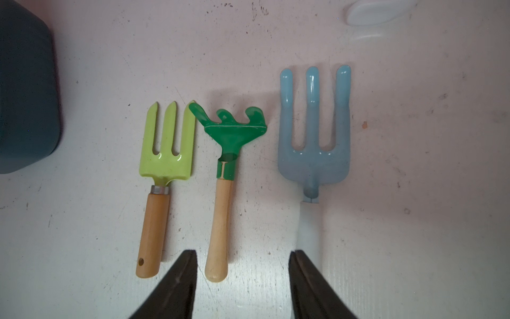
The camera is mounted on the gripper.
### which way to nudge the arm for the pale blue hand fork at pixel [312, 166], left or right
That's right.

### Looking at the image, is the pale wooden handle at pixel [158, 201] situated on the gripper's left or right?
Left, no doubt.

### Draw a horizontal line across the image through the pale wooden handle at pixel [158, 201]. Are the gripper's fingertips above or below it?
The gripper's fingertips appear below the pale wooden handle at pixel [158, 201] in the image.

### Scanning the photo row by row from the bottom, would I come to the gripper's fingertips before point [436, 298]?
No.

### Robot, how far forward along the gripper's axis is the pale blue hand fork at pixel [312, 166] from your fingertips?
About 9 cm along the axis.

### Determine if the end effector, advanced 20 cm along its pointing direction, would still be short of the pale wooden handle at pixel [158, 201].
no

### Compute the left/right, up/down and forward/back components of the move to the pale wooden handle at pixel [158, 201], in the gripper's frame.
It's 10 cm to the left, 4 cm down and 9 cm forward in the gripper's frame.

